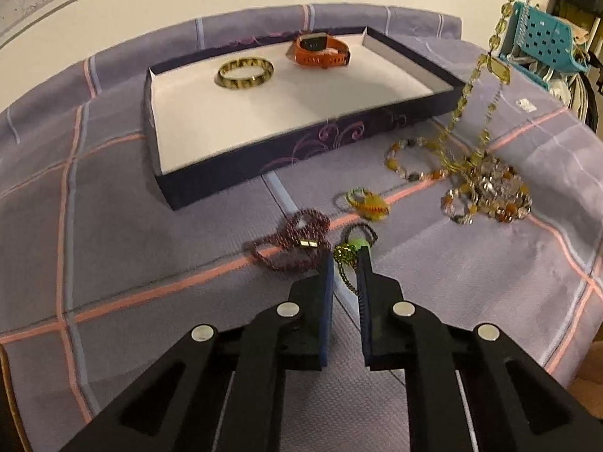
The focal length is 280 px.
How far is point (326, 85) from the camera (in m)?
0.27
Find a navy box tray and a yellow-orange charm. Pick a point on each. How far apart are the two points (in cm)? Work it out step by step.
Navy box tray: pixel (296, 147), depth ≈ 18.3 cm
Yellow-orange charm: pixel (368, 202), depth ≈ 17.0 cm
Difference across the image ≈ 5.9 cm
Depth difference = 18.3 - 17.0 = 1.3 cm
Distance = √(difference across the image² + depth difference²) = √(5.9² + 1.3²) = 6.0 cm
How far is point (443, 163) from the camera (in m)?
0.22
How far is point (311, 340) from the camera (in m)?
0.07
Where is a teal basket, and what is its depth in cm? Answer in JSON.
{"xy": [543, 44], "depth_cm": 61.5}
